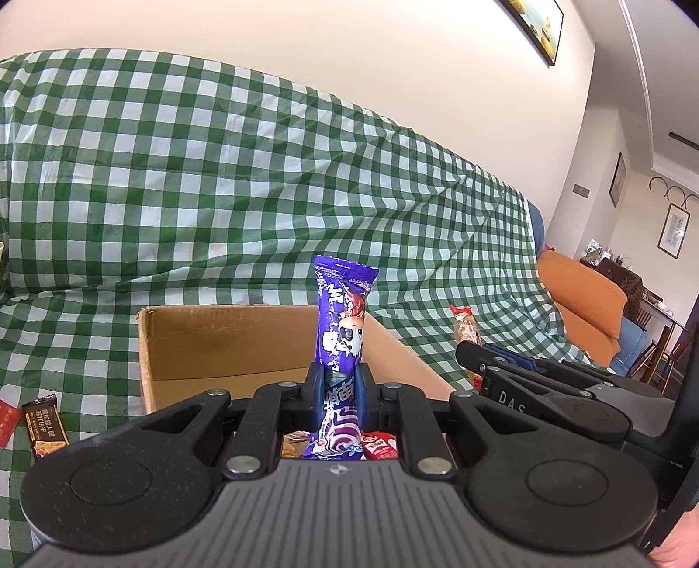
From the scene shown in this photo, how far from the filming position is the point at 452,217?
34.44 inches

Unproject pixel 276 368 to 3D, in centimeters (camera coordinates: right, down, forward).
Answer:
(-8.6, 10.2, 42.1)

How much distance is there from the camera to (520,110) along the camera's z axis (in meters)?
1.10

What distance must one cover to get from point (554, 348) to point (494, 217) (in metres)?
0.49

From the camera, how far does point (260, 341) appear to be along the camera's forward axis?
0.38 metres

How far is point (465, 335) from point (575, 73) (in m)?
2.12

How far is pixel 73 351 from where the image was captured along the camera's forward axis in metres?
0.32

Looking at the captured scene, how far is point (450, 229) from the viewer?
2.874ft

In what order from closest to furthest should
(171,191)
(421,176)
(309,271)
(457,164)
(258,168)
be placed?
(171,191) < (258,168) < (309,271) < (421,176) < (457,164)

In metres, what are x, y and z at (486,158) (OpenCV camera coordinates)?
(0.575, -0.524, 1.112)

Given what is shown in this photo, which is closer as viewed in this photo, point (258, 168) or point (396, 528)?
point (396, 528)

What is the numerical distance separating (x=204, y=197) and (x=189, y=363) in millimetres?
284

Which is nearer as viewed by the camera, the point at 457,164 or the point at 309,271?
the point at 309,271

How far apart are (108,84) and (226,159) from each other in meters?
0.27

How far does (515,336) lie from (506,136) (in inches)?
33.17

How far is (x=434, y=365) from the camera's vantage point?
2.026 feet

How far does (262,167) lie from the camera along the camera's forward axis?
1.763 feet

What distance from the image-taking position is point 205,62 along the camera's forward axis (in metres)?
0.44

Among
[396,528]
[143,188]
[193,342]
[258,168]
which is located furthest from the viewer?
[258,168]

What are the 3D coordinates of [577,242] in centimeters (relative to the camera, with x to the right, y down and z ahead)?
(222.4, -46.1, 243.3)

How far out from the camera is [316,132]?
587 millimetres

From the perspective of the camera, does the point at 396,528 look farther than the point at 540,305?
No

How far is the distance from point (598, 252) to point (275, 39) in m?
3.45
